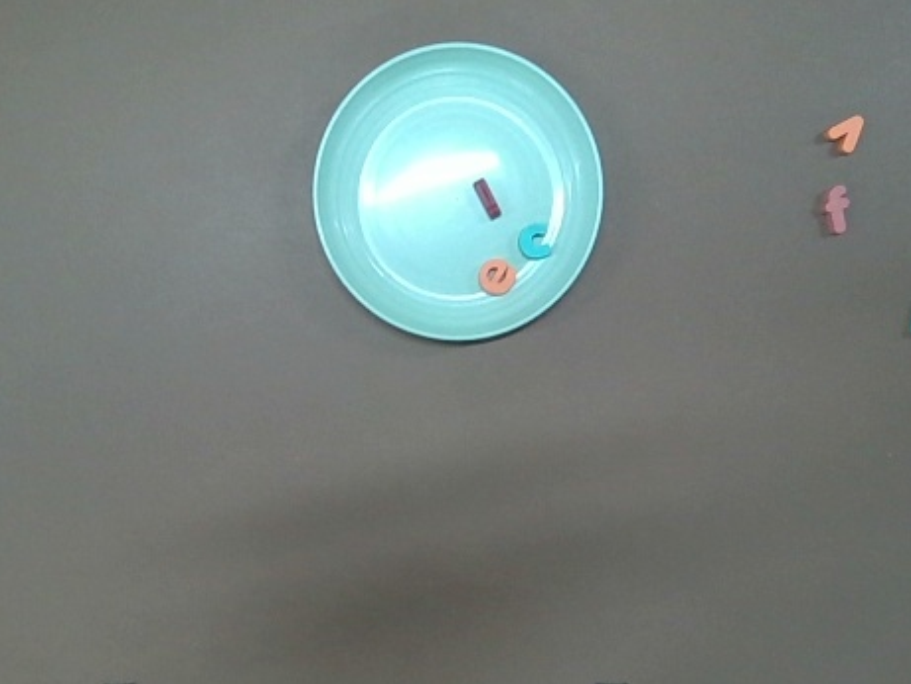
I'm curious how wide the blue plate at (443, 117) is.
Options: 20cm | 9cm | 93cm | 43cm
Answer: 20cm
Checking: how far is the blue plate at (443, 117) from my camera right now?
Options: 92cm | 30cm | 160cm | 53cm
Answer: 53cm
